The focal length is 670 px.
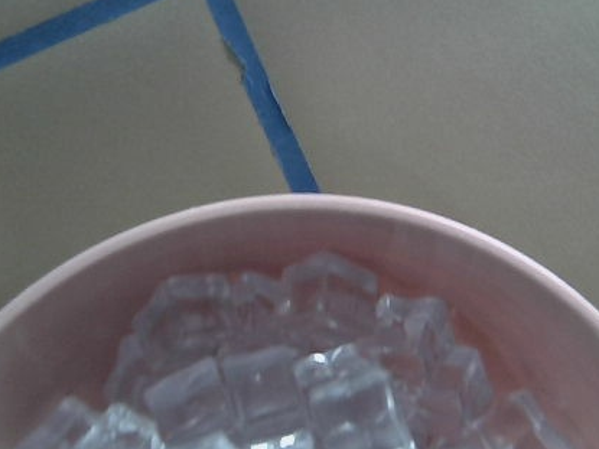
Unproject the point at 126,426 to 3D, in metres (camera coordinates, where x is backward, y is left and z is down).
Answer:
(-0.191, 0.049, 0.057)

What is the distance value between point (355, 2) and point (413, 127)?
0.174 feet

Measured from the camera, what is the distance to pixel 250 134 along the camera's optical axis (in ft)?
0.816

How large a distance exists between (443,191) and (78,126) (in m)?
0.138

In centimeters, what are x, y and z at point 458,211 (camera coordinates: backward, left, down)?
(-24.5, -5.9, -0.5)

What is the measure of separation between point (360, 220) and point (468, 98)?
8.5 centimetres

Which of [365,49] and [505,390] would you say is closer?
[505,390]

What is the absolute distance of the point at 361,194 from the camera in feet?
0.807

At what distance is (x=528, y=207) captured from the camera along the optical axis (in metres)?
0.245

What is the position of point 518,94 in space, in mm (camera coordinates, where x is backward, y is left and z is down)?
(-248, -83, -49)

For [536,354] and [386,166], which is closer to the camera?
[536,354]

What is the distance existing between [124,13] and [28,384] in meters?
0.141

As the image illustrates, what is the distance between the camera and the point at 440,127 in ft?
0.813

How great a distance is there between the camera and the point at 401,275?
0.203 m

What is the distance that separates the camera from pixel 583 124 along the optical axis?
0.811 ft

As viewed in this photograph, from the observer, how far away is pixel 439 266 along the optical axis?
0.200 metres

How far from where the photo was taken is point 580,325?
0.191 m

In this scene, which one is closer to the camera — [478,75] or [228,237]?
[228,237]

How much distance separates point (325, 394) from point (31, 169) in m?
0.139

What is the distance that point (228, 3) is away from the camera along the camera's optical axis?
0.829 feet
